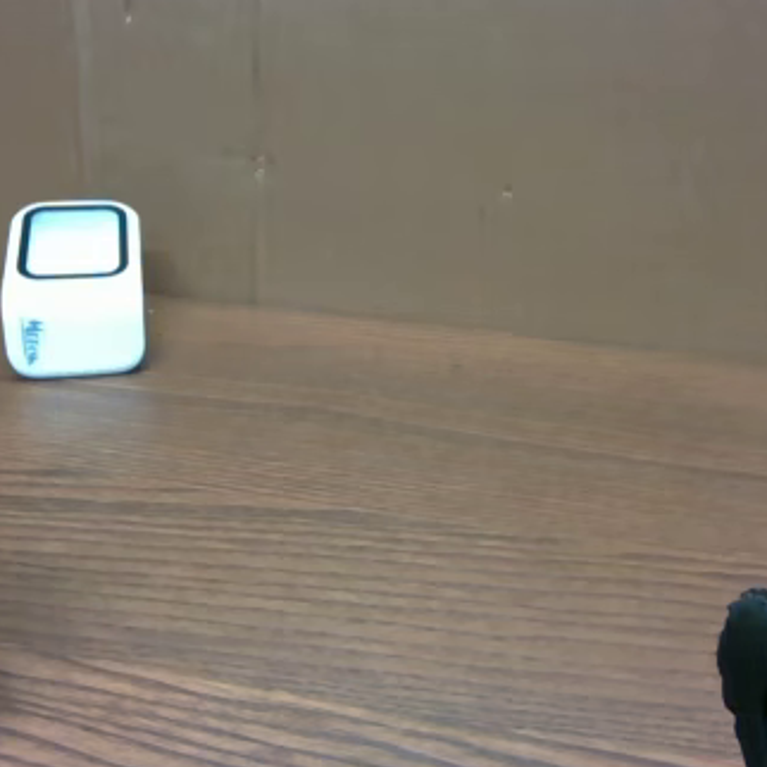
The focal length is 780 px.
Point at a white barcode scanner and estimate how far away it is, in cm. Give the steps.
Pixel: (70, 287)
Edge pixels: (2, 293), (140, 283)
Size in the image = √((140 - 2)² + (293 - 283)²) = 138 px
True size ≈ 8.7 cm
Distance = focal length × true size / size in the image = 780 × 8.7 / 138 = 49.2 cm
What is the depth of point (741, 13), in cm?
50.1
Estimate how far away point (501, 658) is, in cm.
32.5
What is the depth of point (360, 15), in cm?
54.5
